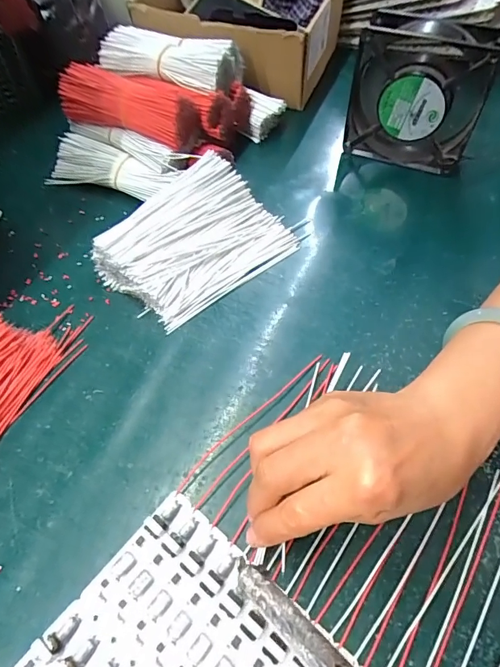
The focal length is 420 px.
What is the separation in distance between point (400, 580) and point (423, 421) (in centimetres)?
9.6

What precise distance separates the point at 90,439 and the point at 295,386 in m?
0.146

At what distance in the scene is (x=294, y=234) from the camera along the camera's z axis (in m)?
0.379

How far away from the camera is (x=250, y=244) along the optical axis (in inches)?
14.45

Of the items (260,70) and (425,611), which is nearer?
(425,611)

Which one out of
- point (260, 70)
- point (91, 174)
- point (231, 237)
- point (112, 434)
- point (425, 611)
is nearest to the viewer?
point (425, 611)

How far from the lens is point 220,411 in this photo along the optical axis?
29.2cm

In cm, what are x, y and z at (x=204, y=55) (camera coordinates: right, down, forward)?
(-4.0, -24.9, 37.2)

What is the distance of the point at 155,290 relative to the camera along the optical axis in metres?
0.330

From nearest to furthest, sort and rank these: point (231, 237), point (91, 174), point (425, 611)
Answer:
1. point (425, 611)
2. point (231, 237)
3. point (91, 174)

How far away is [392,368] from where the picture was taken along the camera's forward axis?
309mm

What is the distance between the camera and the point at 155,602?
0.731 feet

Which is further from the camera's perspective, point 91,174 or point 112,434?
point 91,174

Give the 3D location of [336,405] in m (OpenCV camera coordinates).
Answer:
(0.045, 0.038, 0.216)

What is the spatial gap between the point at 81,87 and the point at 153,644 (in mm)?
444

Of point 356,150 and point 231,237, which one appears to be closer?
point 231,237

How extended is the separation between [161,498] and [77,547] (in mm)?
54

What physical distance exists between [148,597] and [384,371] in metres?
0.211

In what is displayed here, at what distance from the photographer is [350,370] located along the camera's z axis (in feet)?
1.024

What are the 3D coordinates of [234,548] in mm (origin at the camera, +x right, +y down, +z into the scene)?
(-9, 126, 243)

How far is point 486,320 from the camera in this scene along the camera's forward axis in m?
0.263

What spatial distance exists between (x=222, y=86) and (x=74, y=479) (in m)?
0.354

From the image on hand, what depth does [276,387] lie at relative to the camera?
30.2 cm
